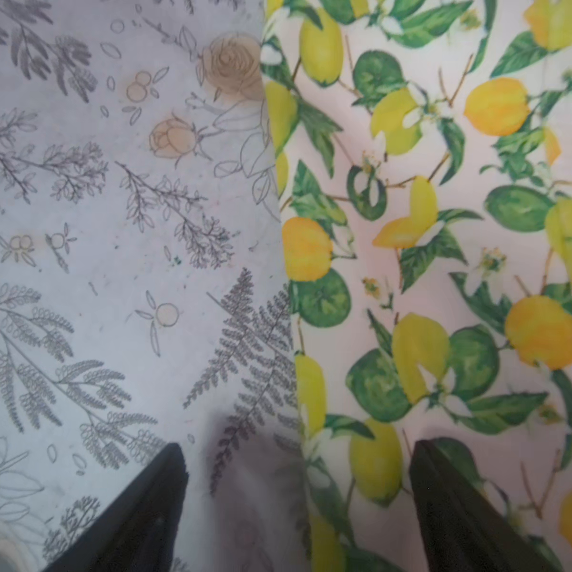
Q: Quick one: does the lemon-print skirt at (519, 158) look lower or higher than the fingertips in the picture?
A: Higher
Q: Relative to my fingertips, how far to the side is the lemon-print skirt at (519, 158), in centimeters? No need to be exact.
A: Right: 8 centimeters
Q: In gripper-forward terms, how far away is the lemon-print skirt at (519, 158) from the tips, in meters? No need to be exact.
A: 0.06 meters
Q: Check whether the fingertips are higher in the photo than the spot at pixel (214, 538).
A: Yes
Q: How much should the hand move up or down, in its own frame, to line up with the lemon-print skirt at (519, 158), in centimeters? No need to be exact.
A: Up: 7 centimeters
